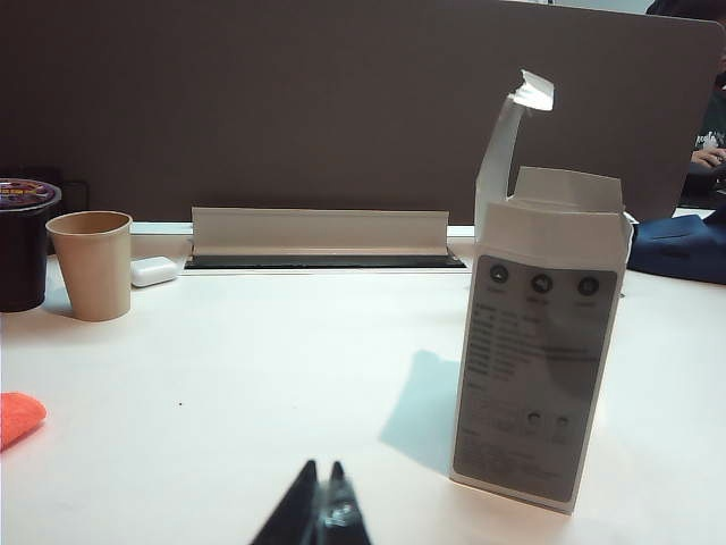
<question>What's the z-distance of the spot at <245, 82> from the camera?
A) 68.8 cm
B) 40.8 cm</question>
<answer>A</answer>
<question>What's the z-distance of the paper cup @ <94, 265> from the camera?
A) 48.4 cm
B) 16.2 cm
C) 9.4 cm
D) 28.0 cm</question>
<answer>A</answer>
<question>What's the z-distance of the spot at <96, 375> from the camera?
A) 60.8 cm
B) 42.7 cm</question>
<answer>B</answer>
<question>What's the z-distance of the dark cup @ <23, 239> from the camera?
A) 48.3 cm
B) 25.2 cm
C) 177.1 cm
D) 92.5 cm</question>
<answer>A</answer>
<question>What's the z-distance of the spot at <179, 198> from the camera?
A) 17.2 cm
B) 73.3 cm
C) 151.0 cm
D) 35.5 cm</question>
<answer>B</answer>
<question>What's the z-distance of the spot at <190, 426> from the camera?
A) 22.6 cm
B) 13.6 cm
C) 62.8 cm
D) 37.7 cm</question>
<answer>D</answer>
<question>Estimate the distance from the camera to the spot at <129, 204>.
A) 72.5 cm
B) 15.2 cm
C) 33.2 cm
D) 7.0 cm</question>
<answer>A</answer>
